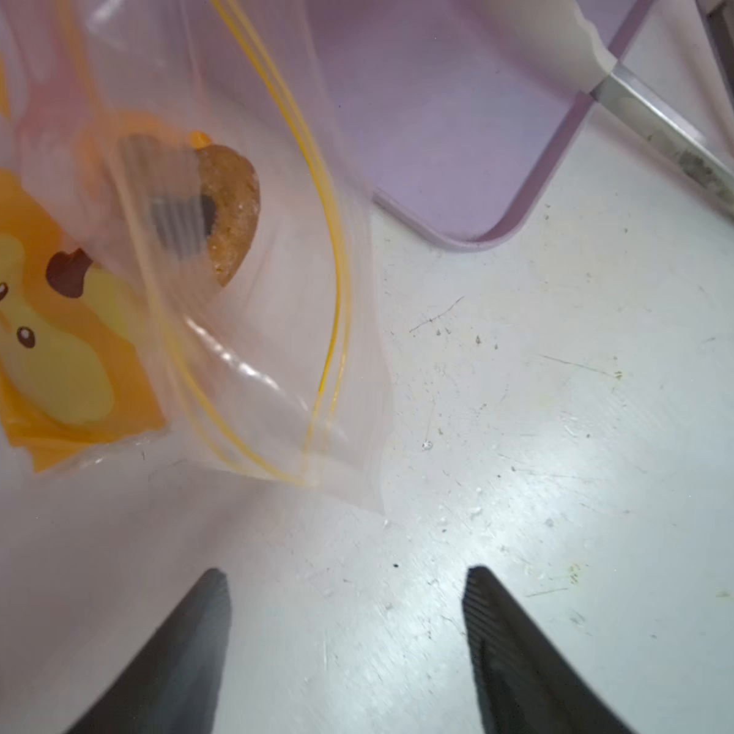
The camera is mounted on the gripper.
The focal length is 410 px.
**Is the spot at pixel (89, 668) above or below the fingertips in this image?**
In the image, the spot at pixel (89, 668) is below the fingertips.

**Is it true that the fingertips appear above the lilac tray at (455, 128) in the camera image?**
No.

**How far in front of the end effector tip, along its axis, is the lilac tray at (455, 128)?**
Looks like 191 mm.

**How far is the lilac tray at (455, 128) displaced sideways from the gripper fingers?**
60 mm to the right or so.

